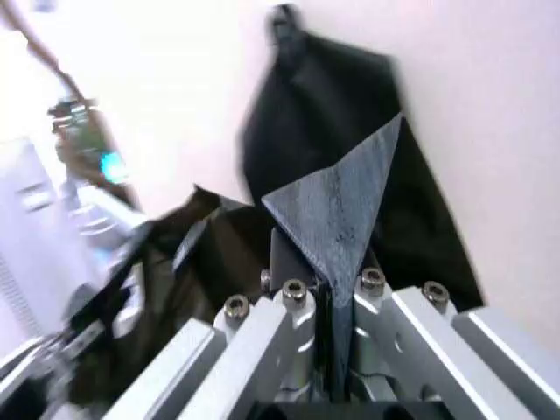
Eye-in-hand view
Operator: Check whether the distance from the camera to the spot at (462, 162) exceeds 20 centimetres. Answer in JSON.
Robot: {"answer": true}
Operator: Check whether the distance from the camera to the spot at (439, 22) exceeds 60 centimetres. Answer in JSON.
Robot: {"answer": false}
Operator: Check whether the distance from the camera to the spot at (192, 94) exceeds 30 centimetres. Answer in JSON.
Robot: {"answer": true}
Operator: Check whether the distance from the camera to the spot at (502, 239) exceeds 70 centimetres. Answer in JSON.
Robot: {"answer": false}
Operator: Check whether the distance from the camera to the spot at (430, 136) exceeds 30 centimetres. Answer in JSON.
Robot: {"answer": true}
Operator: Check whether the distance from the camera to the spot at (173, 32) exceeds 98 centimetres. Answer in JSON.
Robot: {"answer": false}
Operator: Has the spot at (262, 108) got more than 20 centimetres of space between it and the camera? Answer in JSON.
Robot: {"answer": true}
